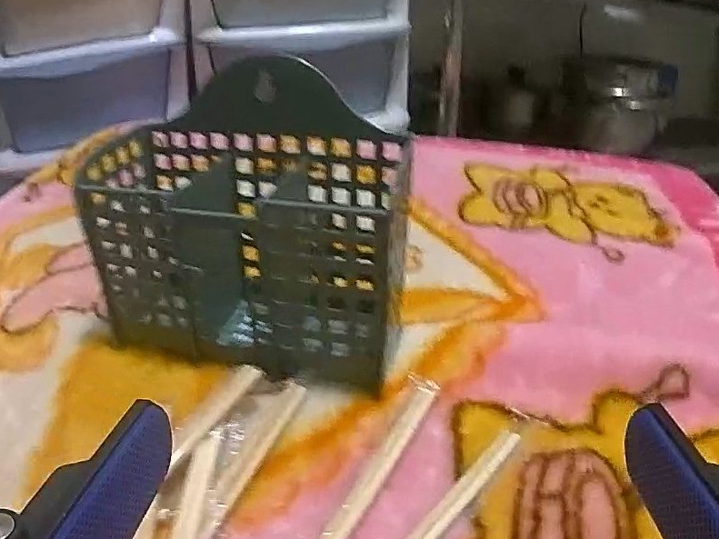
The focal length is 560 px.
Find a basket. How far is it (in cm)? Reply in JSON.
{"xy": [246, 251], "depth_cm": 27.0}
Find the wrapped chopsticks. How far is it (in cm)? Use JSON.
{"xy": [340, 529], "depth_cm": 21.1}
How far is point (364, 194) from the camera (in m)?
0.315
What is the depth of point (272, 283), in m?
0.270
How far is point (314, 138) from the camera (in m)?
0.305
